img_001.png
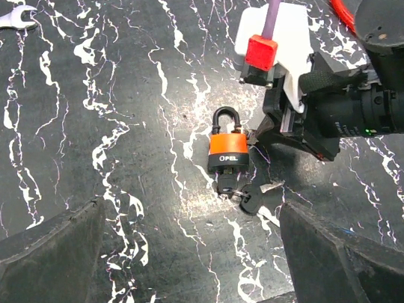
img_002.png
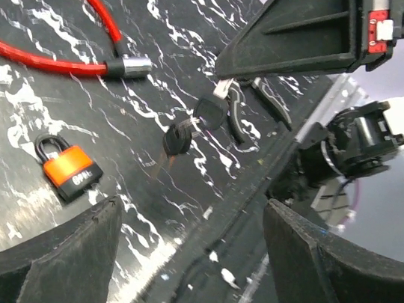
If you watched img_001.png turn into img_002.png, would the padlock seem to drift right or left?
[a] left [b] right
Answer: [a]
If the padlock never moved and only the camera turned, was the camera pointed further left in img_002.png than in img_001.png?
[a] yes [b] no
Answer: [b]
